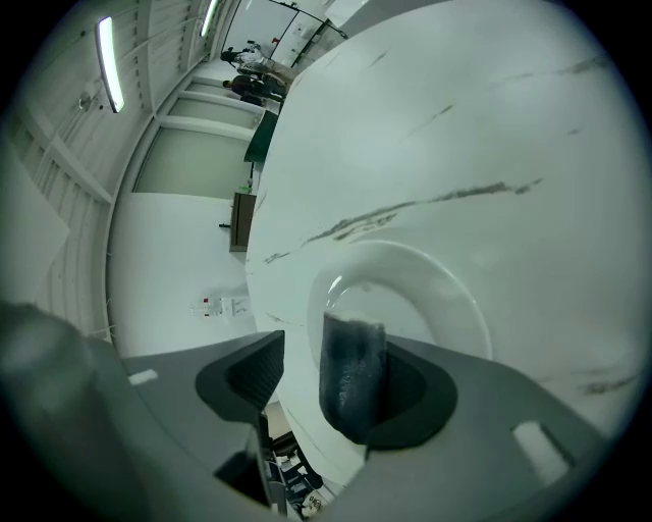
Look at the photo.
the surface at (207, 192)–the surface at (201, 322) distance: 2274 millimeters
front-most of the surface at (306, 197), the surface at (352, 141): The surface at (352, 141)
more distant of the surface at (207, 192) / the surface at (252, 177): The surface at (252, 177)
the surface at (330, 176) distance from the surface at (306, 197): 53 millimeters
